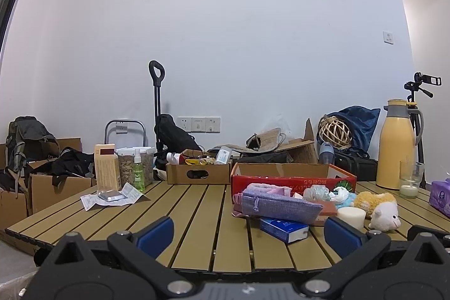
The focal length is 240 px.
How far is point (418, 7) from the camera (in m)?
1.954
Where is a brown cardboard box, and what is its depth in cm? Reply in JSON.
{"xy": [197, 171], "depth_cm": 76.8}
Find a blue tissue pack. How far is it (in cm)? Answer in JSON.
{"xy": [284, 229], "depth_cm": 37.4}
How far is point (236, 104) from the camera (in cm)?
134.3
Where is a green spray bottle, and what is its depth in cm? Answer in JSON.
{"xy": [139, 171], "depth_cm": 66.9}
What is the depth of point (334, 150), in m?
1.032
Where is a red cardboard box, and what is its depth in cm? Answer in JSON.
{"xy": [292, 179], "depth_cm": 57.0}
